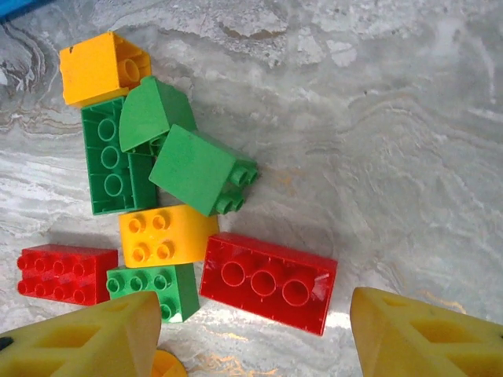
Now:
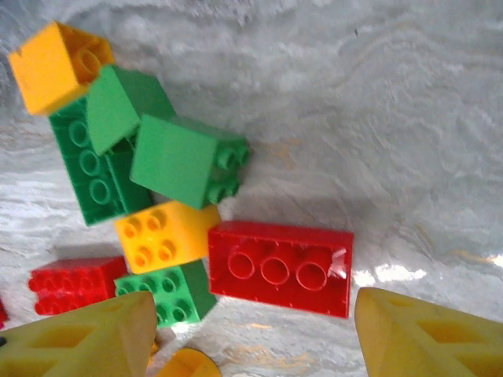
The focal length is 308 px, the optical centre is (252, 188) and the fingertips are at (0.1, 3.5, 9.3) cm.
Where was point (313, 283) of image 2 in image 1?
[296, 299]
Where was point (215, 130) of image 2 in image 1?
[230, 150]
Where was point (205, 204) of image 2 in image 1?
[212, 213]
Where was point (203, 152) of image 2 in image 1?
[221, 167]
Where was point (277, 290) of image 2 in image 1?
[262, 301]
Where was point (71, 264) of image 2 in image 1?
[65, 249]
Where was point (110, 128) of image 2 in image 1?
[140, 130]
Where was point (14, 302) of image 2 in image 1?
out of view
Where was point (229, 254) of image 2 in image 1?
[225, 261]
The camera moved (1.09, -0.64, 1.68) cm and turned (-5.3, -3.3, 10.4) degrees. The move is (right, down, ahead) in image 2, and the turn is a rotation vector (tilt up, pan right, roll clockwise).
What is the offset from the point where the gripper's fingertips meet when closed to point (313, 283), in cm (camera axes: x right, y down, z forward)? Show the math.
In image 1: (296, 299)
Lens distortion: small
With the camera's turn undone = (296, 299) rotated by (5.3, 3.3, -10.4) degrees = (329, 258)
Disparity in y = 258 - 283 = -25 px
Pixels from centre = 258 - 188 = 70 px
Depth = (focal length × move down - pixels from centre × move ahead) / disparity = (308 × (-0.64) - 70 × 1.68) / (-25) = (-197.12 - 117.6) / (-25) = -314.72 / (-25) = 12.6 cm
Right of the camera = (x - centre x) × depth / focal length = (313 - 252) × 12.6 / 308 = 2.5 cm
Down from the camera = (y - centre y) × depth / focal length = (283 - 188) × 12.6 / 308 = 3.9 cm
Offset = (right, down, depth) - fingertips = (2.5, 3.9, 12.6) - (0.1, 3.5, 9.3) = (2.4, 0.4, 3.3) cm
Is that point where the fingertips would close? no
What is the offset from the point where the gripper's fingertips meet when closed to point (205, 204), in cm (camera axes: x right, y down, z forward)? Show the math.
In image 1: (212, 213)
Lens distortion: small
With the camera's turn undone = (212, 213) rotated by (5.3, 3.3, -10.4) degrees = (233, 190)
Disparity in x = 233 - 205 = 28 px
Pixels from centre = 233 - 252 = -19 px
Depth = (focal length × move right - pixels from centre × move ahead) / disparity = (308 × 1.09 - (-19) × 1.68) / 28 = (335.72 - (-31.92)) / 28 = 367.64 / 28 = 13.1 cm
Right of the camera = (x - centre x) × depth / focal length = (205 - 252) × 13.1 / 308 = -2.0 cm
Down from the camera = (y - centre y) × depth / focal length = (204 - 188) × 13.1 / 308 = 0.7 cm
Offset = (right, down, depth) - fingertips = (-2.0, 0.7, 13.1) - (0.1, 3.5, 9.3) = (-2.1, -2.8, 3.8) cm
Is that point where the fingertips would close? no
